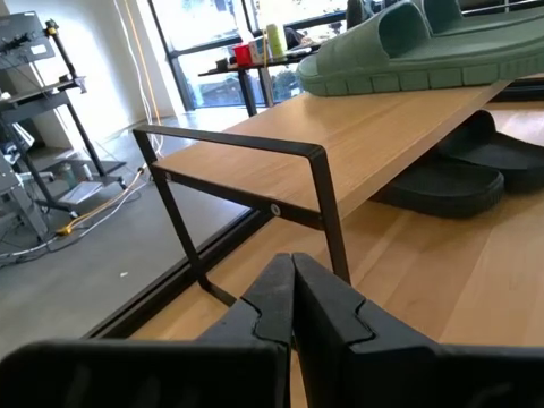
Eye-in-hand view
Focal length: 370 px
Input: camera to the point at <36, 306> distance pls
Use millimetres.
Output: about 1982 mm
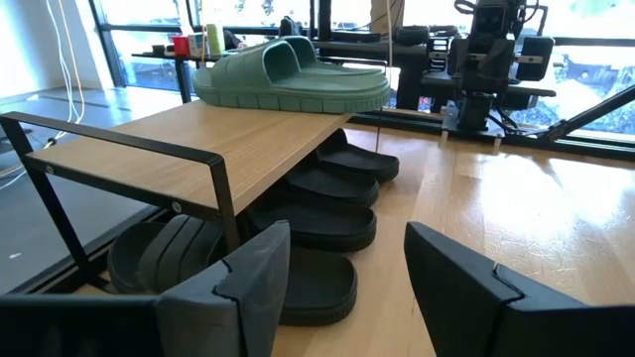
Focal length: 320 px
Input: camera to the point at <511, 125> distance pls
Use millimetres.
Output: about 690 mm
